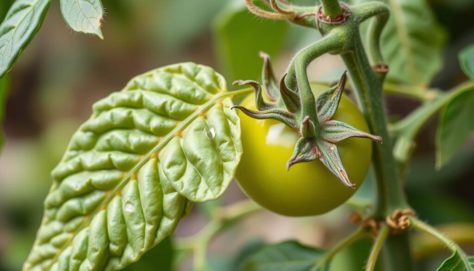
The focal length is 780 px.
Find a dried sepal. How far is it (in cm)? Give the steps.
Location: (271, 115)
Endpoints: (232, 108), (295, 120)
Apparent span = √((295 - 232)² + (120 - 108)²) = 64 px
True span ≈ 2.7 cm
Distance from the camera = focal length · true span / apparent span = 780 · 2.7 / 64 = 32.9 cm
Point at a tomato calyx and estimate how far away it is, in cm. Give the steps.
Location: (305, 124)
Endpoints: (238, 80), (353, 184)
Apparent span = √((353 - 238)² + (184 - 80)²) = 155 px
True span ≈ 6.4 cm
Distance from the camera = focal length · true span / apparent span = 780 · 6.4 / 155 = 32.2 cm
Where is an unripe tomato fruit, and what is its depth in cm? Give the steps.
Location: (302, 175)
Endpoints: (237, 168), (370, 160)
Apparent span = √((370 - 237)² + (168 - 160)²) = 133 px
True span ≈ 5.7 cm
Distance from the camera = focal length · true span / apparent span = 780 · 5.7 / 133 = 33.4 cm
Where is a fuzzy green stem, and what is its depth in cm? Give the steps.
Location: (302, 73)
Endpoints: (297, 122), (328, 34)
Apparent span = √((328 - 297)² + (122 - 34)²) = 93 px
True span ≈ 3.8 cm
Distance from the camera = focal length · true span / apparent span = 780 · 3.8 / 93 = 31.9 cm
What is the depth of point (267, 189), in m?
0.337
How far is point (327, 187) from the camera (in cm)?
33.3
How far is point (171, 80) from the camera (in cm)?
35.8
